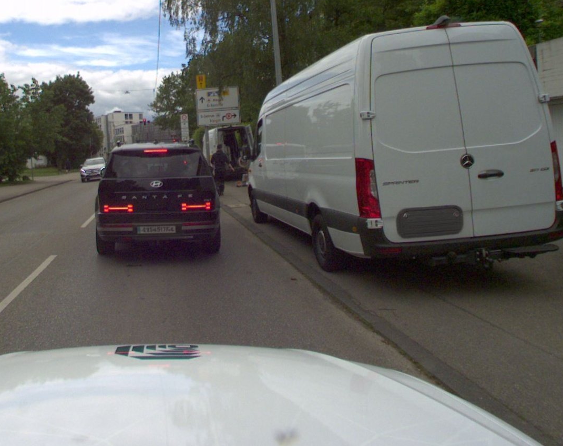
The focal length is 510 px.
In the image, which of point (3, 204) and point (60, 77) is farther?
point (60, 77)

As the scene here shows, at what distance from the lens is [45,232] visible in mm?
9576

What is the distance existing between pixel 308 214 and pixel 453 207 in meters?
2.21

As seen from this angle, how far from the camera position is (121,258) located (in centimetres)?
688

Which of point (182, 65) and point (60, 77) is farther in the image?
point (182, 65)

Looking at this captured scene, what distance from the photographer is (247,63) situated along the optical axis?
67.8 feet

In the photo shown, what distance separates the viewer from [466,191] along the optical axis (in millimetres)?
5464

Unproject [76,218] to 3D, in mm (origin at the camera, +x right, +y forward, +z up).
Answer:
(-4940, 11650, 21)

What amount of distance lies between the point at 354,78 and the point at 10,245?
6372mm

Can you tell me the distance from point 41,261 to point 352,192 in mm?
4370

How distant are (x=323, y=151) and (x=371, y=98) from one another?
1091 millimetres

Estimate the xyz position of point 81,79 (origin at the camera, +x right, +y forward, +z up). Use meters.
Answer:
(-23.92, 56.49, 16.72)

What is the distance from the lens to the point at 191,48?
23.4 m

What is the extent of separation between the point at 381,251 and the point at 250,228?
516 centimetres

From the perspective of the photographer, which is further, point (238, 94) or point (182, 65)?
point (182, 65)

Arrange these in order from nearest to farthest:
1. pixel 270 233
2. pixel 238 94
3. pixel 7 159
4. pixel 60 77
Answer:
1. pixel 270 233
2. pixel 238 94
3. pixel 7 159
4. pixel 60 77

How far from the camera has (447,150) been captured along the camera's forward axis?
5.37m

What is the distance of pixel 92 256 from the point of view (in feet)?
24.5

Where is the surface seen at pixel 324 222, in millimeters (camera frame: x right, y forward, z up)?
(434, 6463, 17)

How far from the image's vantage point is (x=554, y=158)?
5719 millimetres

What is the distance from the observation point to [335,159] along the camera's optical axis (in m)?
5.82

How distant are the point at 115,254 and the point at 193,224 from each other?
47.2 inches

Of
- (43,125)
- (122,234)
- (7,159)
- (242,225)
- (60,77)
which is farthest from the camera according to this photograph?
(60,77)
